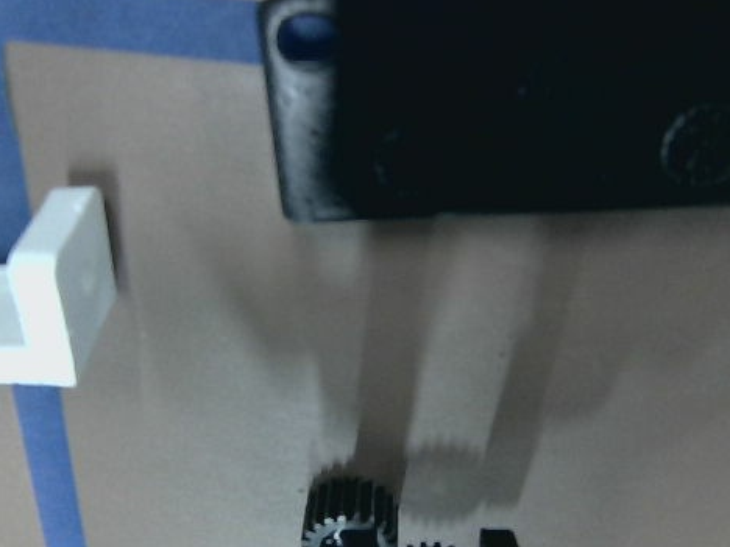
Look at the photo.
Query: Tell me how far into the scene the spot at pixel (523,434) sits, measured from the camera. Measure in centimeters.
Result: 15.3
Query: Report the depth value at the spot at pixel (314,226). Measure in centimeters.
Result: 13.2
Query: Does the spot at pixel (414,162) appear deeper in the image than the spot at pixel (566,293)? Answer yes or no.
Result: No
